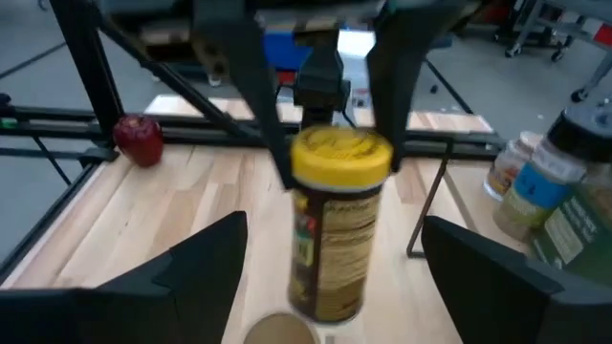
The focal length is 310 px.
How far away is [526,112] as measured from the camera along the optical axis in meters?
2.50

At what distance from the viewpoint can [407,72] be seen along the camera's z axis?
14.7 cm

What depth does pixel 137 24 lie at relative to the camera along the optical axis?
0.434 feet

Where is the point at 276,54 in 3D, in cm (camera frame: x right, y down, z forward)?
(-18.7, -71.9, 186.2)

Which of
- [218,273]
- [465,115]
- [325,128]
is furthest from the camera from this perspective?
[465,115]

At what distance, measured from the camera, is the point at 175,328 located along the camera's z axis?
60 mm

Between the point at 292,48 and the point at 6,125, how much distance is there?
1480 millimetres

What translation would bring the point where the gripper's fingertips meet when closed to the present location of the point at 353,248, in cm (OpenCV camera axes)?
(1.2, 1.9, 4.7)

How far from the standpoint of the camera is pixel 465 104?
248.0cm

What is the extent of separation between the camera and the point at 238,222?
96 mm

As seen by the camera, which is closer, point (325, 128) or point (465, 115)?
point (325, 128)

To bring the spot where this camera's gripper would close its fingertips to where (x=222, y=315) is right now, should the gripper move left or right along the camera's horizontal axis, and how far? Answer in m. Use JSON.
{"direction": "left", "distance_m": 0.034}

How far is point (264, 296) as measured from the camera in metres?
0.36

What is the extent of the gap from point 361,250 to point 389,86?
0.08 meters

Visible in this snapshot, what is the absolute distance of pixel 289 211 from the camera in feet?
1.53

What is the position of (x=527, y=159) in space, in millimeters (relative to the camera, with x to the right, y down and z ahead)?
(189, -13, 266)

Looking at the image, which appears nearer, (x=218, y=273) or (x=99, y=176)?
(x=218, y=273)

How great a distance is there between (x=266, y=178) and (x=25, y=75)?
9.516 feet

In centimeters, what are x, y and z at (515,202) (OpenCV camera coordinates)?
(16.9, 2.2, 25.0)

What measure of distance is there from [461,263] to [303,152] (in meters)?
0.08

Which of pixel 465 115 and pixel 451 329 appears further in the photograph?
pixel 465 115

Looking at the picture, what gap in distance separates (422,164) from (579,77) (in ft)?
12.51

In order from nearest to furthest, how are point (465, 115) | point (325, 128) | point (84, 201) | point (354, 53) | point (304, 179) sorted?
1. point (304, 179)
2. point (325, 128)
3. point (84, 201)
4. point (465, 115)
5. point (354, 53)

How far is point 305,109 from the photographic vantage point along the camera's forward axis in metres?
0.55

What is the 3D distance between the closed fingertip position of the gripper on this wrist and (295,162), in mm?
45

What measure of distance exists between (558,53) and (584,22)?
359 mm

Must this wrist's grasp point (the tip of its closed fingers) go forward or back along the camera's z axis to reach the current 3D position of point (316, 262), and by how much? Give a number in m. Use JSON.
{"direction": "forward", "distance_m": 0.053}
